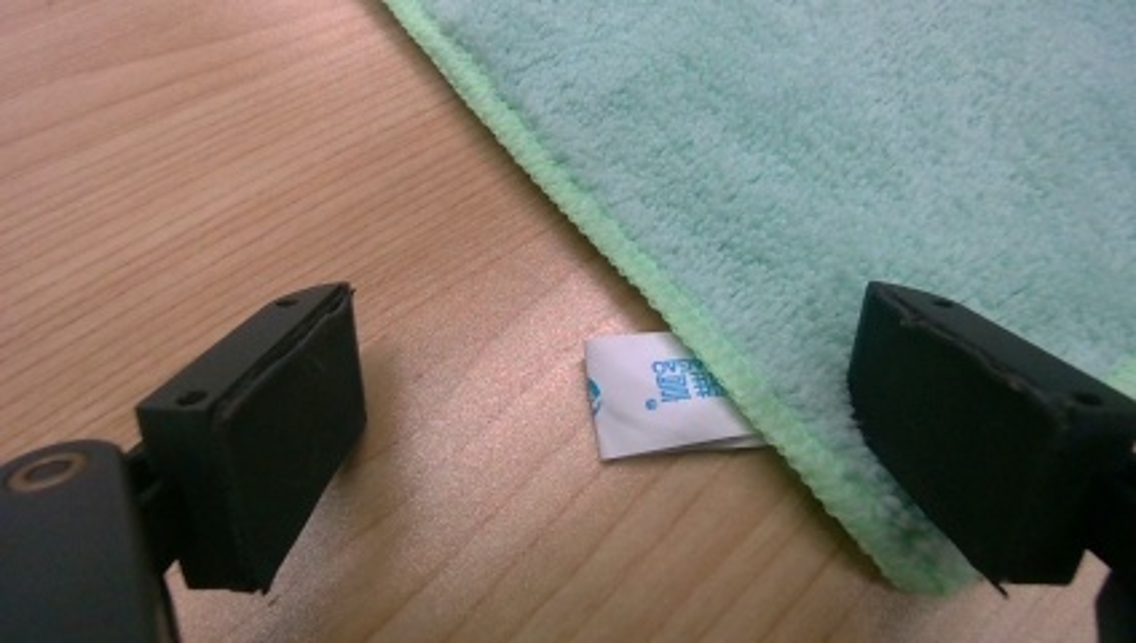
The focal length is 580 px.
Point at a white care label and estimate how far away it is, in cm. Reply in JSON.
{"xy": [665, 408], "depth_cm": 9.9}
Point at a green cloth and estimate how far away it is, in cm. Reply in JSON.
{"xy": [786, 151], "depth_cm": 11.3}
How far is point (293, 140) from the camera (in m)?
0.122
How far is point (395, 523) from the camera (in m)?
0.092
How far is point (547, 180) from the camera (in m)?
0.116
